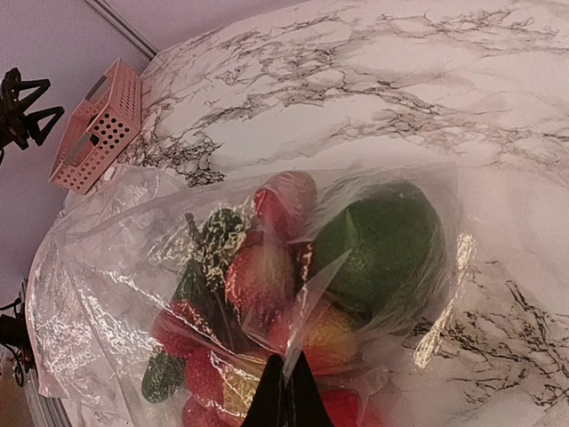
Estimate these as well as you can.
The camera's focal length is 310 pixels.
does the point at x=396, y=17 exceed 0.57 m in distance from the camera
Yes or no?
no

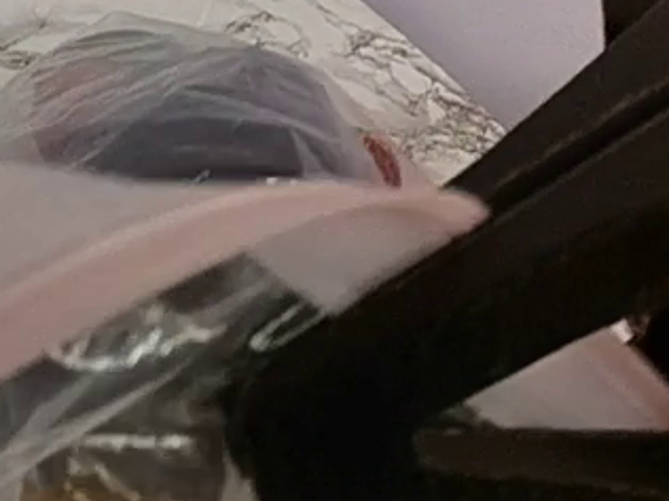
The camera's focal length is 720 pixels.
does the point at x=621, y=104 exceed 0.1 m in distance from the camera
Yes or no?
no

